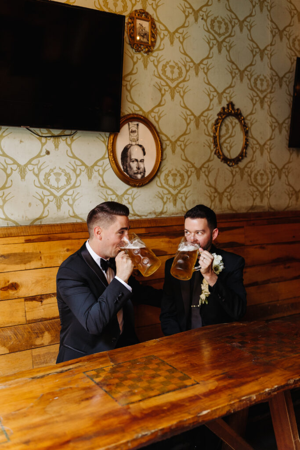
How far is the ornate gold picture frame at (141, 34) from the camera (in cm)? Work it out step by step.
Endpoints: (139, 9), (146, 54)
Real size ≈ 33.9 cm
Size in the image = √((146 − 139)² + (54 − 9)²) = 46 px
Focal length ≈ 380 px
Distance = focal length × real size ÷ size in the image = 380 × 33.9 ÷ 46 = 280.0 cm
